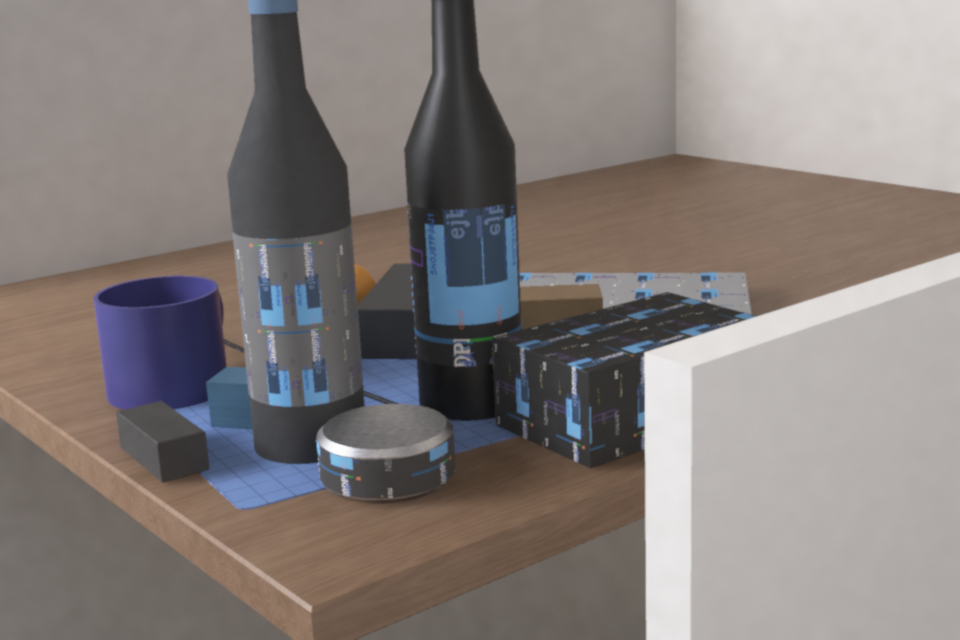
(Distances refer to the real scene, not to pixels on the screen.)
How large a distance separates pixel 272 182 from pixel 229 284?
524 millimetres

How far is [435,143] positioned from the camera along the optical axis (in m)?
0.853

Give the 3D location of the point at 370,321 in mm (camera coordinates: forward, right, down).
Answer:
(1033, -87, 1)

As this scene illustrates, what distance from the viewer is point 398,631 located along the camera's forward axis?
1765 mm

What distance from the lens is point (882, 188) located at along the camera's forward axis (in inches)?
63.35

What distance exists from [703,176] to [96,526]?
89.1 cm

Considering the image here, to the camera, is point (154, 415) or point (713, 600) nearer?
point (713, 600)

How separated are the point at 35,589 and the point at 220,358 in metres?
0.599

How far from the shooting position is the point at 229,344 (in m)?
1.088

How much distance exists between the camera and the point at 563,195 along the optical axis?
165.2 centimetres

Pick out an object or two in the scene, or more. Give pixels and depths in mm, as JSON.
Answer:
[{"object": "box", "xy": [592, 374], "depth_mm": 796}, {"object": "bottle", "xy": [292, 251], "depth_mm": 799}]

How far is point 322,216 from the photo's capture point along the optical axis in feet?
2.630

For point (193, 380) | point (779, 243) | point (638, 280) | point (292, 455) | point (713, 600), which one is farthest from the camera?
point (779, 243)

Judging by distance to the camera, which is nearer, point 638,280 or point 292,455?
point 292,455

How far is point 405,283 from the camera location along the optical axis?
1.102 meters

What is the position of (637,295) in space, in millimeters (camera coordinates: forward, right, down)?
(1116, 136, -21)

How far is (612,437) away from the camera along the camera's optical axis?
81.8cm

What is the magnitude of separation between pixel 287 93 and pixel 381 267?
547 millimetres
